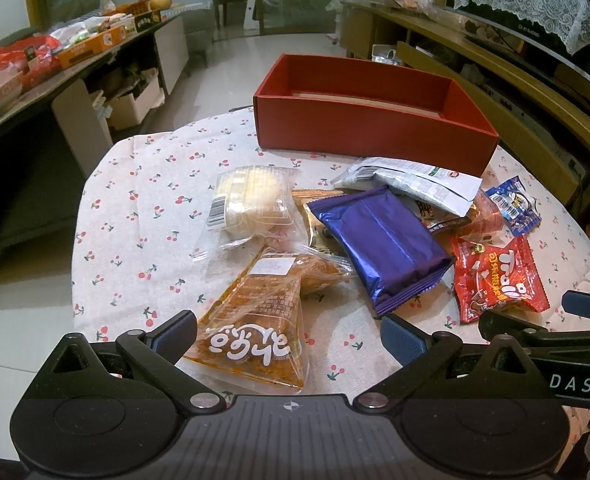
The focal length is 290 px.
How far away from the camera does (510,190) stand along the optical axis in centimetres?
27.5

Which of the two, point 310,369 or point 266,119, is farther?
point 266,119

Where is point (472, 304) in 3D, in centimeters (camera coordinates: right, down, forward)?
(14.0, 4.9, 19.0)

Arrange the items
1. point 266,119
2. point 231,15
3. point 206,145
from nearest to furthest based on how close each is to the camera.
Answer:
point 266,119 → point 206,145 → point 231,15

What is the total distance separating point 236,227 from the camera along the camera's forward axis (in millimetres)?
204

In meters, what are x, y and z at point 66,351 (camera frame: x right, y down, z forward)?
(-0.075, 0.036, 0.066)

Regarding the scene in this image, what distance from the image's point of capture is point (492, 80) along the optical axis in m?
0.43

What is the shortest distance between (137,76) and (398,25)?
1015 mm

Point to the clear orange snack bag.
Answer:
(253,336)

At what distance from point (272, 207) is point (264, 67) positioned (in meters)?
1.45

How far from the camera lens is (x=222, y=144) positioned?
329 millimetres

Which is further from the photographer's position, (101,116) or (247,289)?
(101,116)

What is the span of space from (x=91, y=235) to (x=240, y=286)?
0.17 metres

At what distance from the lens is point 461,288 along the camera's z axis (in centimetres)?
20.0

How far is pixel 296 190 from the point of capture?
267 mm

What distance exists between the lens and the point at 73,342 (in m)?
0.07

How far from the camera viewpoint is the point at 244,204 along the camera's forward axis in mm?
204

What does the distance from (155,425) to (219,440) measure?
0.048 feet
